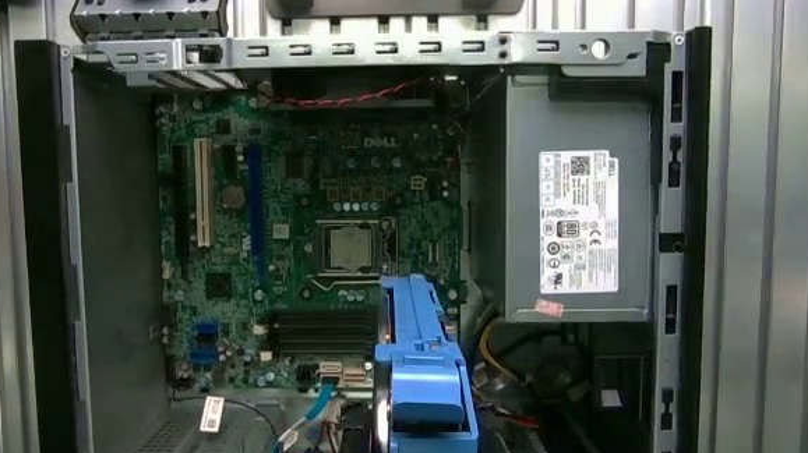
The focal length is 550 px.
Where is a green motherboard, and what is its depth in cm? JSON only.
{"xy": [290, 208], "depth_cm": 44.7}
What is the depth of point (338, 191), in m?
0.438
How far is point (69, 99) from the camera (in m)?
0.293
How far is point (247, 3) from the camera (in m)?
0.451
